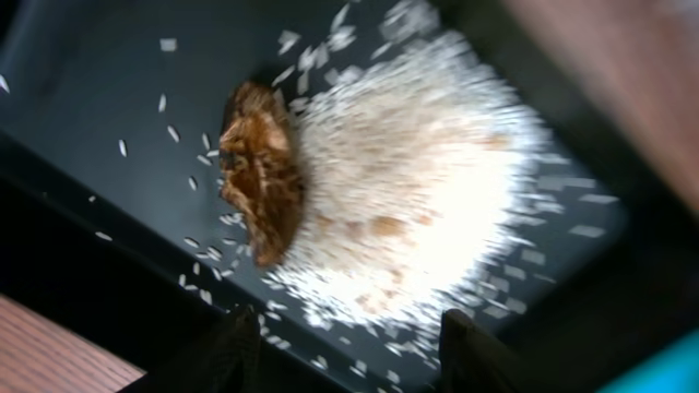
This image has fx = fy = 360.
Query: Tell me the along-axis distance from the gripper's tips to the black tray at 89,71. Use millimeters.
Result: 75 mm
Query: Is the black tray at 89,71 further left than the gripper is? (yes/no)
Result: yes
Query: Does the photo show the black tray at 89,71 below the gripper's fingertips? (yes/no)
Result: no
